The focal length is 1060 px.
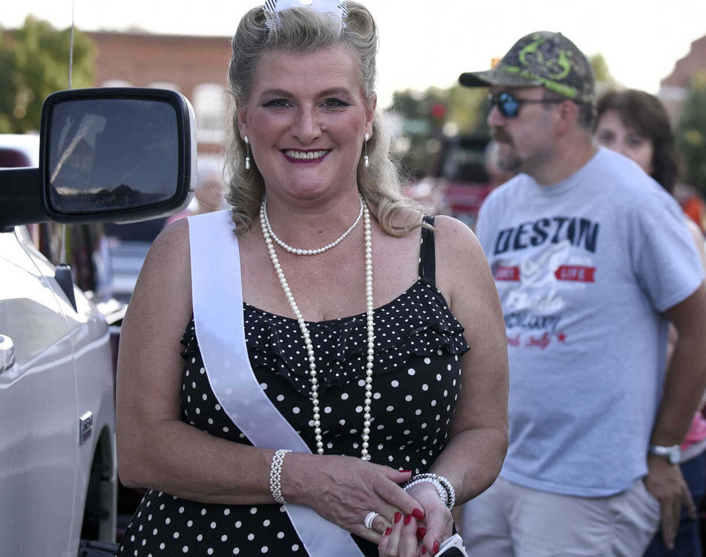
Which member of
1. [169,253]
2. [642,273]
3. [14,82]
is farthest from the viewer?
[14,82]

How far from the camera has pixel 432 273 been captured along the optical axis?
2256mm

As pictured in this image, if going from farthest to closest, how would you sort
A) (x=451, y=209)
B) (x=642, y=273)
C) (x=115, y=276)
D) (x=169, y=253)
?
(x=451, y=209), (x=115, y=276), (x=642, y=273), (x=169, y=253)

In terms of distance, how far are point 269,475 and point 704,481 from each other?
2.12m

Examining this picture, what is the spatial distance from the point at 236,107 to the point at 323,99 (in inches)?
11.5

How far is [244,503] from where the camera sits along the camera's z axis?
6.71 ft

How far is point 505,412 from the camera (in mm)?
2344

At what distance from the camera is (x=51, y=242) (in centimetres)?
431

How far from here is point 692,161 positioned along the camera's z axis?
59.4m

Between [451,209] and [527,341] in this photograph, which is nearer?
[527,341]

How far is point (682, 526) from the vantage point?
11.3ft

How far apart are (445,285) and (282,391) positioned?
45cm

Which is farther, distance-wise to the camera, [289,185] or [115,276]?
[115,276]

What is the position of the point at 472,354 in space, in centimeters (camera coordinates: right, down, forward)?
(26, 16, 228)

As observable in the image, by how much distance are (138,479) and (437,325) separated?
26.5 inches

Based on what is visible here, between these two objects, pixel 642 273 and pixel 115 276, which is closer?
pixel 642 273

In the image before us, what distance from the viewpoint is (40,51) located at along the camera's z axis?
1824 cm

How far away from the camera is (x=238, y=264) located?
7.19ft

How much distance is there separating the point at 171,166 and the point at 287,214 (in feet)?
0.86

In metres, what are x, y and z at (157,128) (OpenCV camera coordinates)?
(-0.41, -0.32, 2.25)

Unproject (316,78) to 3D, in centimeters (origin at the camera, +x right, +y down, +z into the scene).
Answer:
(-7, -41, 217)

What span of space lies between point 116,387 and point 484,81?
1.90 meters

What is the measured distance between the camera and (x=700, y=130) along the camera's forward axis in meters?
58.7
